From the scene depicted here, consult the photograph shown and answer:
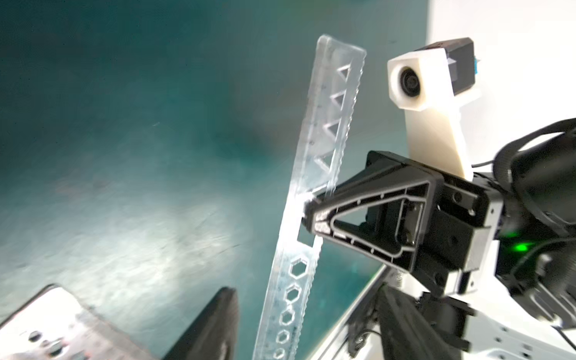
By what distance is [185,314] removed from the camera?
19.7cm

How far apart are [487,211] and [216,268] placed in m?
0.191

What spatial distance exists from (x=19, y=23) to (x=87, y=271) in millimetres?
112

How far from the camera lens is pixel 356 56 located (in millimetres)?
130

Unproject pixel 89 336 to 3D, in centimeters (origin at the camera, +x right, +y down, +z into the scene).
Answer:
(-10.6, 7.8, 15.7)

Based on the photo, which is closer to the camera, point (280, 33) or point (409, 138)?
point (409, 138)

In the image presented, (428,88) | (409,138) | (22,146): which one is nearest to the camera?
(22,146)

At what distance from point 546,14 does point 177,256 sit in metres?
0.685

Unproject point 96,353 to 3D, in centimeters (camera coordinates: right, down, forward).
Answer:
(-10.5, 8.9, 16.1)

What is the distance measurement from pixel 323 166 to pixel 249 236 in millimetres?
107

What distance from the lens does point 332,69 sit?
125mm

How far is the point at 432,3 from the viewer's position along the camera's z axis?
0.511 metres

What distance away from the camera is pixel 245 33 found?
0.632 feet

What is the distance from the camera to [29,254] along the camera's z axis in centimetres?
13.3

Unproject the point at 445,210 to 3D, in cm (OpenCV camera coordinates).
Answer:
(10.5, 1.9, 16.4)

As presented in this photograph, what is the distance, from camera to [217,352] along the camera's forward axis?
79 mm

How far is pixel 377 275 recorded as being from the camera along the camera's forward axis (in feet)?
1.549

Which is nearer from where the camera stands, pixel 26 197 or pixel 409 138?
pixel 26 197

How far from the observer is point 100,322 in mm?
159

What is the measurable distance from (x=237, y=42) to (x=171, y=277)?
0.161 meters

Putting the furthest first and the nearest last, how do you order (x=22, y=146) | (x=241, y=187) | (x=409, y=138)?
(x=241, y=187) > (x=409, y=138) > (x=22, y=146)

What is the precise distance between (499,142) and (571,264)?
0.460 metres
